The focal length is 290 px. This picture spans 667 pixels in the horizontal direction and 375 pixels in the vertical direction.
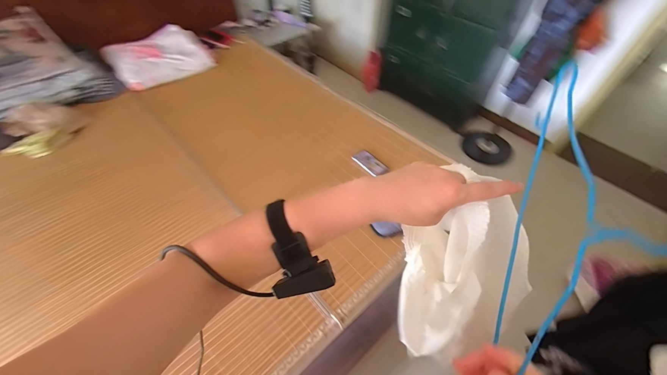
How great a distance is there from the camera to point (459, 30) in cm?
170.3

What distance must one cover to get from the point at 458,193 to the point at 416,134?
86.37 inches

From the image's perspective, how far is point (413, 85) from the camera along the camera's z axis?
2203 mm

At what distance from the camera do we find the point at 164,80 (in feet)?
5.149

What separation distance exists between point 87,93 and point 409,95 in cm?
200.0

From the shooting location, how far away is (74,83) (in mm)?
1316

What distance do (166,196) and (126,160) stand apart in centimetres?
25.9

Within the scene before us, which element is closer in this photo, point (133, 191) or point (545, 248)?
point (133, 191)

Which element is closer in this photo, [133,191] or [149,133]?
[133,191]

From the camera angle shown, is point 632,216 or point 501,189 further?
point 632,216

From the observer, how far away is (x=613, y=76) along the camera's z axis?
1.578m

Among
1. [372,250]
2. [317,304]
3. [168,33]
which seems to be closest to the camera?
[317,304]

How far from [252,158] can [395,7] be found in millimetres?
1381

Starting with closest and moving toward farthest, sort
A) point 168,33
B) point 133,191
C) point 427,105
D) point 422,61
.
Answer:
point 133,191
point 168,33
point 422,61
point 427,105

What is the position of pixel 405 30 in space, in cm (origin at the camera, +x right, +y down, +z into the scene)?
(47.1, -102.8, 190.9)

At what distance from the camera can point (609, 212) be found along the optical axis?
1.867 m

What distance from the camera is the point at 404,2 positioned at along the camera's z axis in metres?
1.908

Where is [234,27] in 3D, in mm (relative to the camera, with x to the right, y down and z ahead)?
(-664, -1076, 1951)

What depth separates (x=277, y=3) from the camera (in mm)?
2106

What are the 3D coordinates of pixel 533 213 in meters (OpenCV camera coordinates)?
(1.381, 0.177, 2.015)

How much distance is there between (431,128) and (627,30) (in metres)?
1.143

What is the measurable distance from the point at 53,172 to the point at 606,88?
2.628 metres

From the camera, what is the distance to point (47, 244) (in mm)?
968
